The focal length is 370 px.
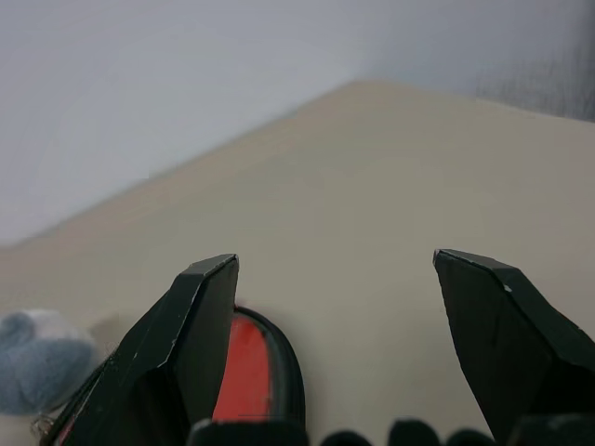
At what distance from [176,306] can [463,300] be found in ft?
0.21

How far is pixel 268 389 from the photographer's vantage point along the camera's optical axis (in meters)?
0.19

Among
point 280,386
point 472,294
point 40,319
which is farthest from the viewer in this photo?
point 40,319

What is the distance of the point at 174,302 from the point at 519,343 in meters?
0.07

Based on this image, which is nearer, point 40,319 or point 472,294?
point 472,294

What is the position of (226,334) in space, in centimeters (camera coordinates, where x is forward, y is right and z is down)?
(8.9, -1.6, 2.7)

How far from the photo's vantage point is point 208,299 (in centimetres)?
7.6

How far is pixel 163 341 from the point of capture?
6.2 cm

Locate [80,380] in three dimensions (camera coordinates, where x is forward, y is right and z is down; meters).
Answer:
(0.256, -0.150, 0.111)

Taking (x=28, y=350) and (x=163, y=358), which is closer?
(x=163, y=358)

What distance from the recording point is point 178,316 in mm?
67

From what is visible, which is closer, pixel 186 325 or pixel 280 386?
pixel 186 325

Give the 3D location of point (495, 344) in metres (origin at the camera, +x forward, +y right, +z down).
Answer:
(0.073, 0.041, 0.025)

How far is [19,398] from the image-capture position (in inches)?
9.29

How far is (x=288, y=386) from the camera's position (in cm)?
19.4

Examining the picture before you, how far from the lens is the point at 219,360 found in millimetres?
82

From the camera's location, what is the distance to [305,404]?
0.637ft

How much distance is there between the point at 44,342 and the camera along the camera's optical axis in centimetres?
25.5

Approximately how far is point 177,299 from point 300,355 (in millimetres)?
163

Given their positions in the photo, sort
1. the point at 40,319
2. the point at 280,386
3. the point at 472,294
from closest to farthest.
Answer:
1. the point at 472,294
2. the point at 280,386
3. the point at 40,319
